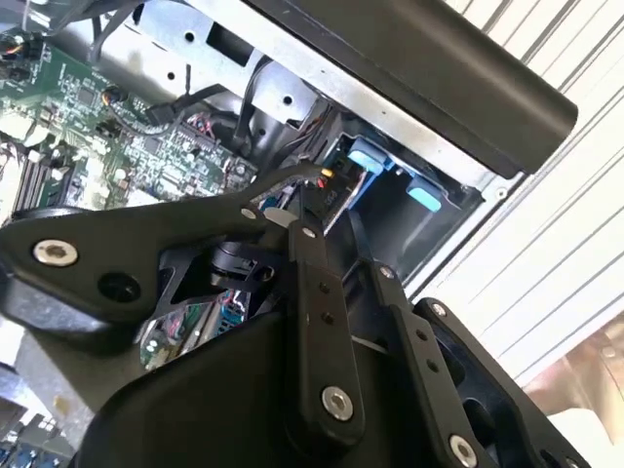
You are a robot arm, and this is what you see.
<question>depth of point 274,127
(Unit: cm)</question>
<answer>31.5 cm</answer>
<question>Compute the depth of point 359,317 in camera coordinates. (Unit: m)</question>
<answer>0.114 m</answer>
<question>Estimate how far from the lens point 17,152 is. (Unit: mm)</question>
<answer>320 mm</answer>
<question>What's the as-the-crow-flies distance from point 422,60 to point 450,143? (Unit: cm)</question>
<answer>3.4 cm</answer>
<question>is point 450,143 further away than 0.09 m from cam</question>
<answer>Yes</answer>
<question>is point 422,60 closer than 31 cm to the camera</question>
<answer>Yes</answer>
